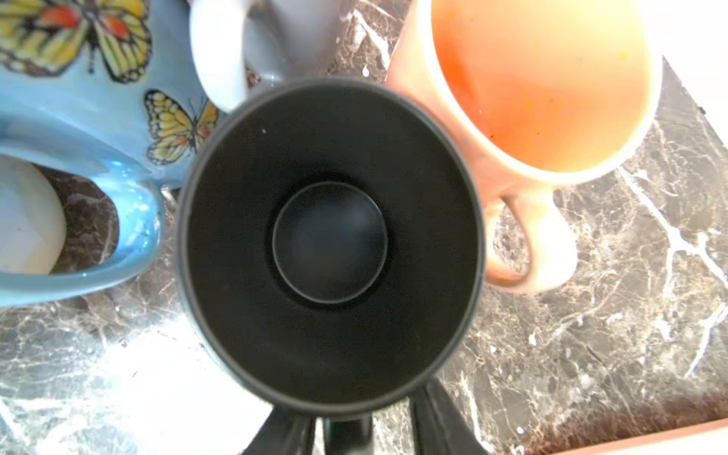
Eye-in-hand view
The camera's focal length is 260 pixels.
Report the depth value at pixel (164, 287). ~5.6 inches
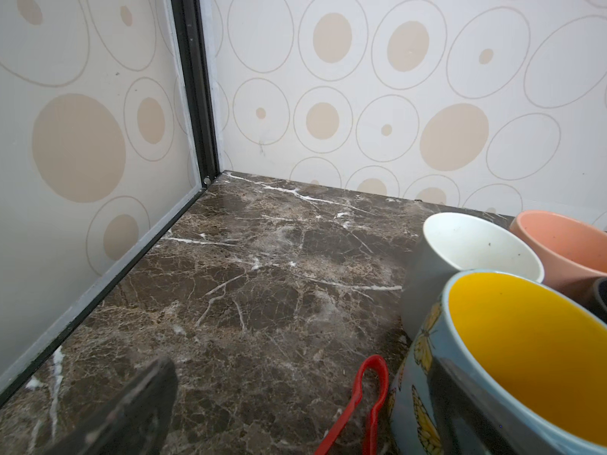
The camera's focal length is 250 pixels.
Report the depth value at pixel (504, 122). ~16.1 inches
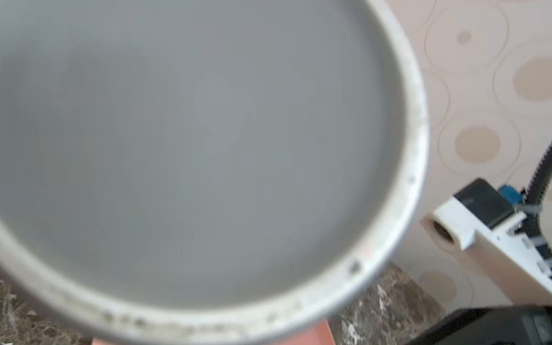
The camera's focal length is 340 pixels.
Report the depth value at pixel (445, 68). ~24.1 inches
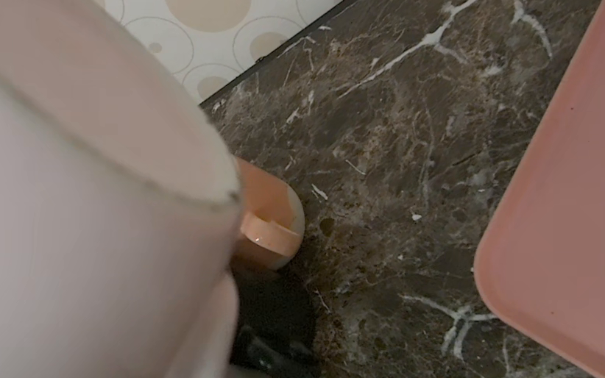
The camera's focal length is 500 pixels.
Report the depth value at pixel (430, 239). ~15.6 inches
